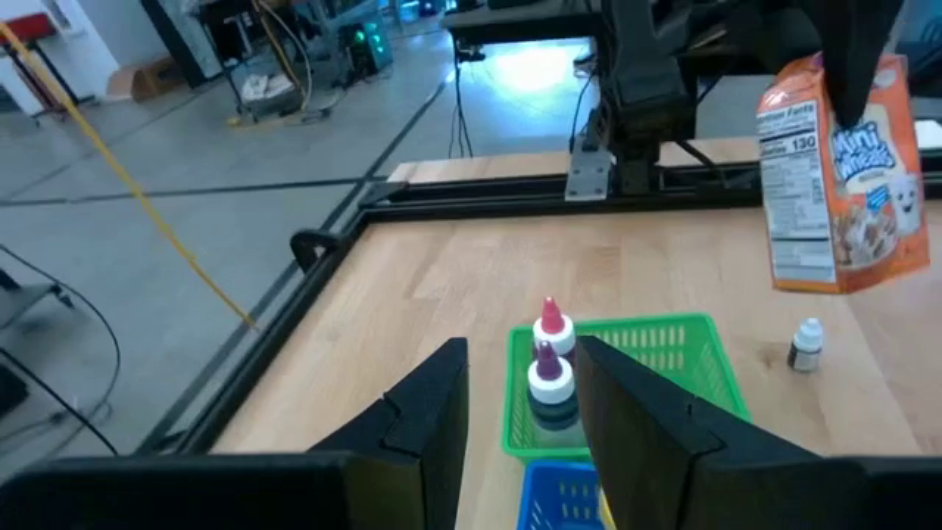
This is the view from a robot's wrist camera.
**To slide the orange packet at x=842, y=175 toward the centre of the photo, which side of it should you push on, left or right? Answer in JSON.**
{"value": "right"}

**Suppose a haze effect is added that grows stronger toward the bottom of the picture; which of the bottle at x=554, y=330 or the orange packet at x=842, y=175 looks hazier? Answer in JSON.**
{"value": "the bottle"}

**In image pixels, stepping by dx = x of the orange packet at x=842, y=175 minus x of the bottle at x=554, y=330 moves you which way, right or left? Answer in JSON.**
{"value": "right"}

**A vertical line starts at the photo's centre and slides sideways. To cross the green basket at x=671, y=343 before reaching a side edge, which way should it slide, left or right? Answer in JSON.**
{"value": "right"}

